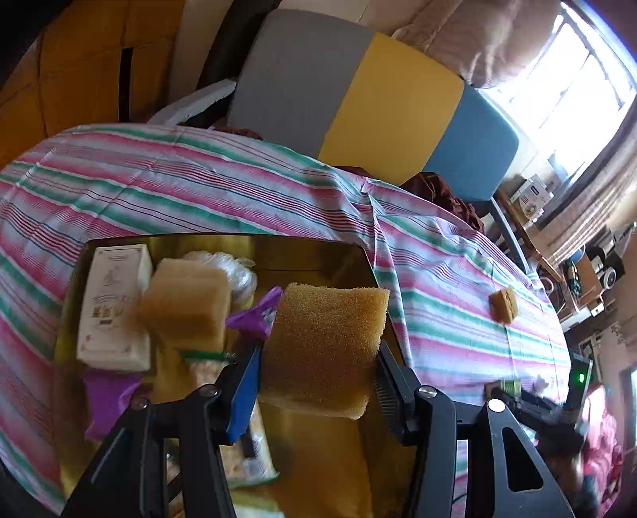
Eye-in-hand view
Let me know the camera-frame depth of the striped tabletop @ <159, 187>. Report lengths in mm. The camera is 264mm from the striped tabletop @ <159, 187>.
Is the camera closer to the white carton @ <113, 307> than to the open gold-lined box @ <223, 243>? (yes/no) Yes.
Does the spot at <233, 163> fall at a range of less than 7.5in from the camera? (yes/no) No.
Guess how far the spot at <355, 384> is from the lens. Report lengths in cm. Looks like 9.4cm.
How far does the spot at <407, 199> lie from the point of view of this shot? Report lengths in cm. Roughly 47.8cm.
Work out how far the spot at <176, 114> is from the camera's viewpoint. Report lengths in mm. Its depth is about 413mm.
